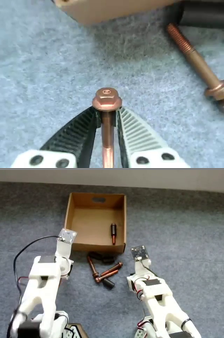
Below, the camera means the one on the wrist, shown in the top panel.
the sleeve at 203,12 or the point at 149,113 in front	The sleeve at 203,12.
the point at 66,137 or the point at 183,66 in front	The point at 66,137.
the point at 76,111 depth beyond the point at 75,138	6.4 centimetres.
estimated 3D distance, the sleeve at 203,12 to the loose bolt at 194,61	3.6 centimetres.
